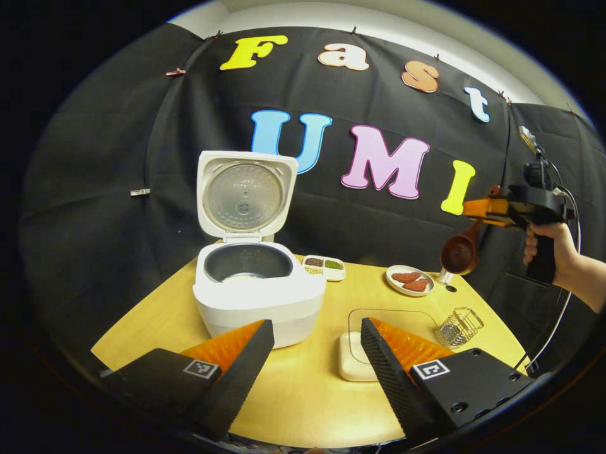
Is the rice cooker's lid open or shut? Open
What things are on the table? Rice cooker, divided condiment tray, plate of reddish-brown food, wire basket, white container with a clear lid
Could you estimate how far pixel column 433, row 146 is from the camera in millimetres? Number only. 680
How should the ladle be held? By its handle, bowl end down
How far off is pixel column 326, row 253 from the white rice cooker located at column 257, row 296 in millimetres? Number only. 640
